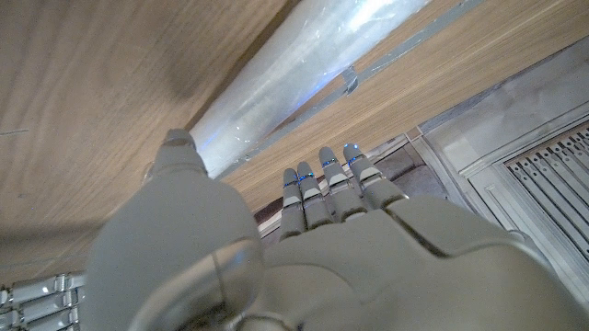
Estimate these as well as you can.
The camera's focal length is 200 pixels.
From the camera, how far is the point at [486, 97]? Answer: 14.9 inches.
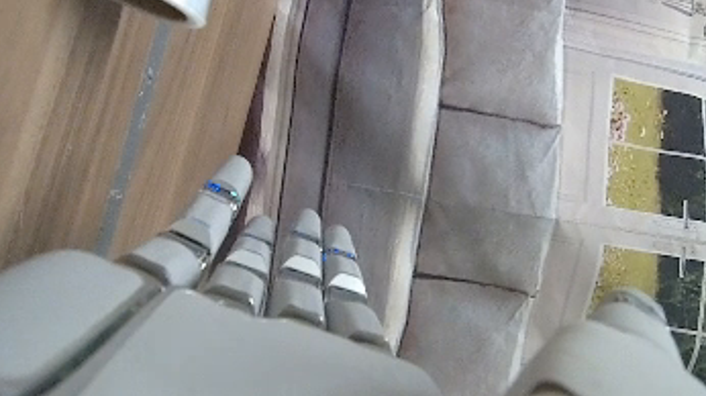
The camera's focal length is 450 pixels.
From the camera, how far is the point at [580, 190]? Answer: 20.0 inches.
